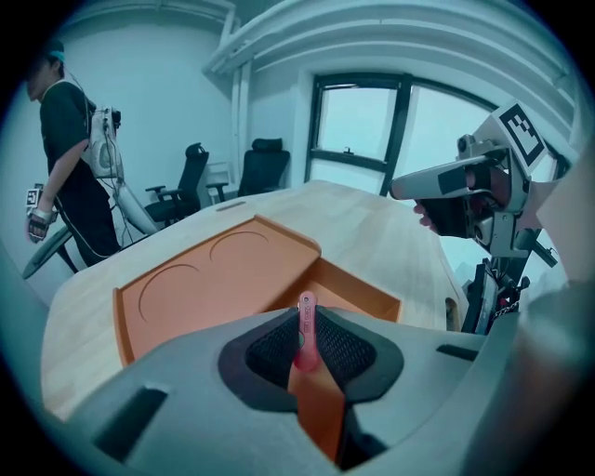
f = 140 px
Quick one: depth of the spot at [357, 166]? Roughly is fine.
Depth: 50 in.
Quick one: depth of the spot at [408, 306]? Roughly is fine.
Depth: 8 in.
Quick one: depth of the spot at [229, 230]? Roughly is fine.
Depth: 8 in.
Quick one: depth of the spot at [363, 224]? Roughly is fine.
Depth: 17 in.
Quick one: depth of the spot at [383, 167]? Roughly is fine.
Depth: 43 in.
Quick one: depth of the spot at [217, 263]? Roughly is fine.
Depth: 6 in.
